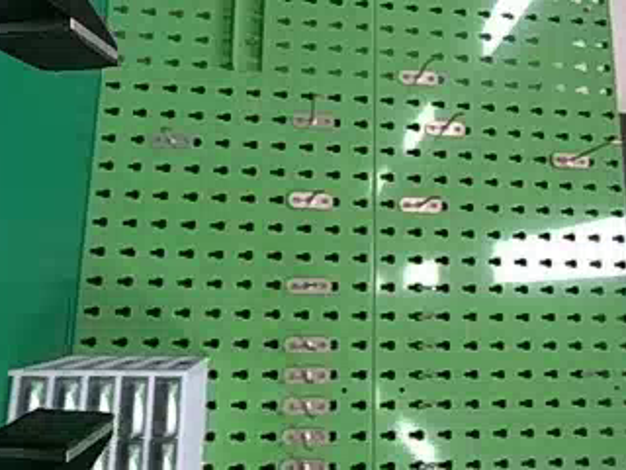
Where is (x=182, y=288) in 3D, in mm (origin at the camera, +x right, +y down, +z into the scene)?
(-218, 91, 716)

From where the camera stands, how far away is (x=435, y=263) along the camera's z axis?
2.534 feet

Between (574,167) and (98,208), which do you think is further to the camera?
(574,167)

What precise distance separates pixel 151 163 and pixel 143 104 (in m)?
0.112

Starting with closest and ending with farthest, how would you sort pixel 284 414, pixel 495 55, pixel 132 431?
1. pixel 132 431
2. pixel 284 414
3. pixel 495 55

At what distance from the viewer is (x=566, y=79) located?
0.824 m

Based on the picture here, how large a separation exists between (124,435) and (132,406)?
1.40 inches

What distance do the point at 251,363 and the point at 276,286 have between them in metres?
0.135

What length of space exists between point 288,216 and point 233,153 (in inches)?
5.88

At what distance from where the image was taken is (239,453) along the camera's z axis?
0.684 m

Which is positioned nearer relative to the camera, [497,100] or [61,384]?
[61,384]

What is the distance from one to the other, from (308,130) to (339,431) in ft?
1.728

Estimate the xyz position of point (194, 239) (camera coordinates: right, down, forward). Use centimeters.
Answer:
(-20.2, 0.9, 73.2)

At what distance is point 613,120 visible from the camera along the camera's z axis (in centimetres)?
81.8

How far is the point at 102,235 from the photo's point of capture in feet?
2.377

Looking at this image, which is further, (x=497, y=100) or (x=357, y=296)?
(x=497, y=100)

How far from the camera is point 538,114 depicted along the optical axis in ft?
2.718

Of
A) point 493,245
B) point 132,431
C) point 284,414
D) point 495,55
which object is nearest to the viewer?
point 132,431

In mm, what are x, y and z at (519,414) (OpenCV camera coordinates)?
(361, 313, 718)

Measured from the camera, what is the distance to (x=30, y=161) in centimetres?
57.3

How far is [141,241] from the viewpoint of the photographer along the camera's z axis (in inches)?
28.61

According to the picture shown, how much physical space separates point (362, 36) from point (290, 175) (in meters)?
0.310

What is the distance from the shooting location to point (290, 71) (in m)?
0.790
